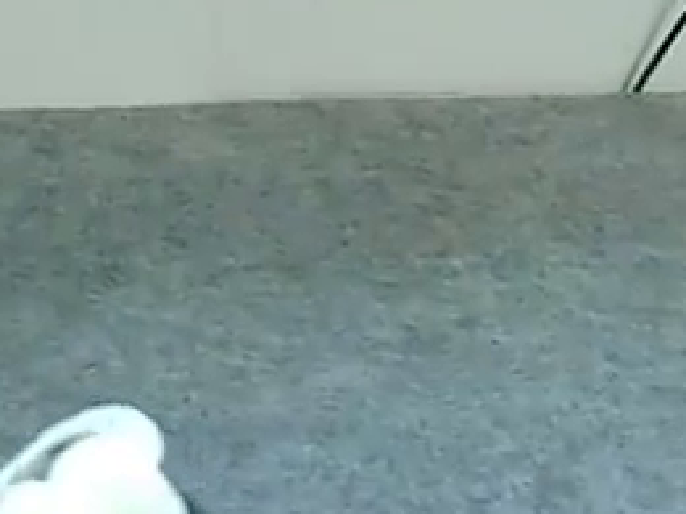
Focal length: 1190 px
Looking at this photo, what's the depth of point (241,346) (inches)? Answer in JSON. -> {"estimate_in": 16.0}
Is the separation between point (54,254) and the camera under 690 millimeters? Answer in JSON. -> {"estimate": true}
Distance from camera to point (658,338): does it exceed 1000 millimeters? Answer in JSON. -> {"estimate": false}
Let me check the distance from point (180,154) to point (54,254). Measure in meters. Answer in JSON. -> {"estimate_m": 0.087}
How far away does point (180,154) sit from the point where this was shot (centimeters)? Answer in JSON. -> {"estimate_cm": 48.9}
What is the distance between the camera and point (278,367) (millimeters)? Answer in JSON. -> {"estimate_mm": 404}
